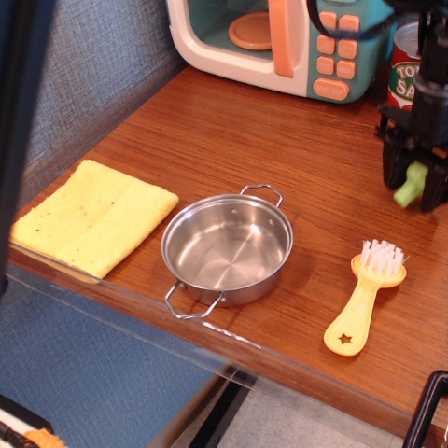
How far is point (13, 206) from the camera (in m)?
0.154
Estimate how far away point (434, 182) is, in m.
0.441
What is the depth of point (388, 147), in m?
0.465
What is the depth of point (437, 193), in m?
0.445
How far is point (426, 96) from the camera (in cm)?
41.4
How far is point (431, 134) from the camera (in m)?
0.426
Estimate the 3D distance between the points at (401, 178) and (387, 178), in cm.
1.5
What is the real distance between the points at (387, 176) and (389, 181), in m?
0.004
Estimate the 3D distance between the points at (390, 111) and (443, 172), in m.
0.070
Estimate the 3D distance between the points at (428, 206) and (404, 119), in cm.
7.3
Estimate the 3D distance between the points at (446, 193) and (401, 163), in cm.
4.5
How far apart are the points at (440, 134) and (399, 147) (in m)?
0.043
